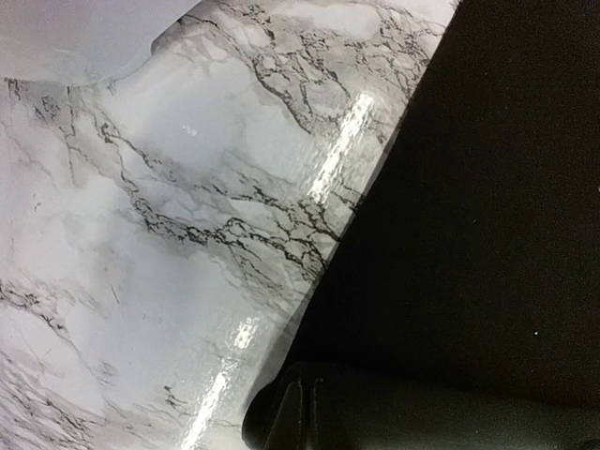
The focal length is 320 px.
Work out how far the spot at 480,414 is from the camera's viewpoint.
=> 17.3 centimeters from the camera.
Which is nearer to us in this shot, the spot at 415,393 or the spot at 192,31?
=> The spot at 192,31 is nearer the lens.
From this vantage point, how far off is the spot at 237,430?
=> Roughly 14.9 centimeters from the viewpoint.
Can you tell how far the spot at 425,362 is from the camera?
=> I'd estimate 15.3 centimeters.
